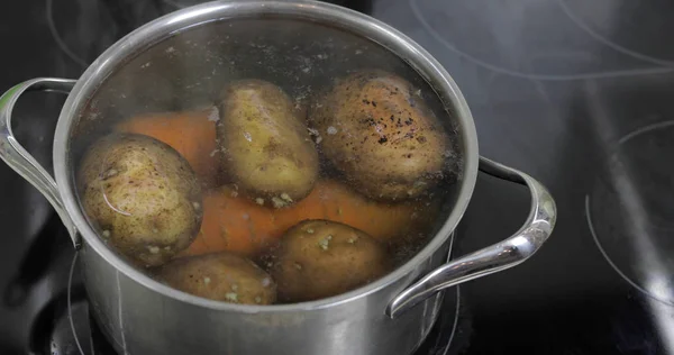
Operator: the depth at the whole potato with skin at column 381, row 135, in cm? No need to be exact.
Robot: Around 55 cm.
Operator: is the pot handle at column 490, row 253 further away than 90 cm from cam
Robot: No.
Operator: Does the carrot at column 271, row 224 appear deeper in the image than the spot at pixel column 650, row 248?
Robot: No.
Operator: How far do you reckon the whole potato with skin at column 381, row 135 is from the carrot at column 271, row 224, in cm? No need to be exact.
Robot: Around 7 cm.
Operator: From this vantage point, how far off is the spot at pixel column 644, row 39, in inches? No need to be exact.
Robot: Around 29 in.
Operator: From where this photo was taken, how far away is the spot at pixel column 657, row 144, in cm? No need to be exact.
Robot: Around 70 cm.
